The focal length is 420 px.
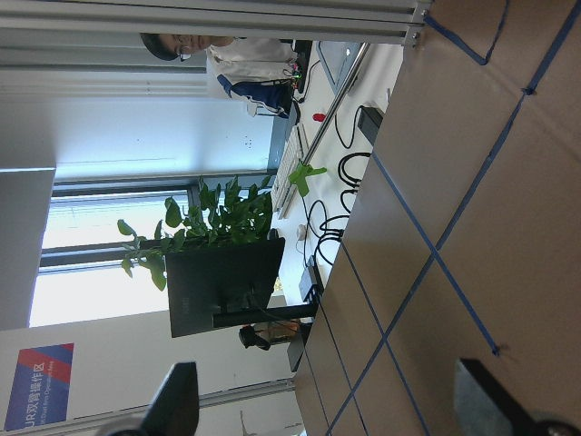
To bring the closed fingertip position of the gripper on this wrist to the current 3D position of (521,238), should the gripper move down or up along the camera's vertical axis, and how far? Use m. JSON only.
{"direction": "up", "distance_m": 0.036}

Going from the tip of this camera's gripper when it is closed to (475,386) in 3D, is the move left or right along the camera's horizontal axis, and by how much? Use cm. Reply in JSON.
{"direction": "right", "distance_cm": 4.4}

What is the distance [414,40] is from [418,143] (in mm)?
143

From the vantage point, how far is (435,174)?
1.932ft

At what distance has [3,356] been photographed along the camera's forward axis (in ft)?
8.076

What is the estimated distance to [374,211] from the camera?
30.20 inches

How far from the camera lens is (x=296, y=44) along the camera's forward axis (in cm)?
121.2

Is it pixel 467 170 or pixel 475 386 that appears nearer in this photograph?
pixel 475 386

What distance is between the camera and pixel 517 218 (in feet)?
1.498

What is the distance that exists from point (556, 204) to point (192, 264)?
0.857 metres

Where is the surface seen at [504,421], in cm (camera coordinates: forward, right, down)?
(11.0, 5.6, 5.3)

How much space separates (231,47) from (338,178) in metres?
0.745

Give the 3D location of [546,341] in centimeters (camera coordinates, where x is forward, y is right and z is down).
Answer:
(43.4, 26.2, 12.8)

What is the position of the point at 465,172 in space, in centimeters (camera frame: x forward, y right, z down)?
(53.2, 21.8, -5.8)

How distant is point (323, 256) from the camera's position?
1107 mm

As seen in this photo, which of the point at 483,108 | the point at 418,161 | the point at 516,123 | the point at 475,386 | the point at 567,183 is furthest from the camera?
the point at 418,161

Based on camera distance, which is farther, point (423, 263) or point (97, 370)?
point (97, 370)

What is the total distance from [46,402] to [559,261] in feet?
8.875

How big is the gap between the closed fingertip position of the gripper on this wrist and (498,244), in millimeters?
397

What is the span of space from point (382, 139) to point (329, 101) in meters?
0.430

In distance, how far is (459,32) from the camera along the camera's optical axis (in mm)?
518

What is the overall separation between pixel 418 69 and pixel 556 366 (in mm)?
414

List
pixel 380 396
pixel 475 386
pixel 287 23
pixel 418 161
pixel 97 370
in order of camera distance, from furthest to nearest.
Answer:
pixel 97 370 > pixel 380 396 > pixel 418 161 > pixel 287 23 > pixel 475 386

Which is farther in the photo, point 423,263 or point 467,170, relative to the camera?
point 423,263

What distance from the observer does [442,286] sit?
0.593 meters

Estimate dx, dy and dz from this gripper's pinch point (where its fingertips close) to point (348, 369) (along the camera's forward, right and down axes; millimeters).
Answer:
(785, 113, 281)

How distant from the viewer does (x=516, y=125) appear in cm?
44.9
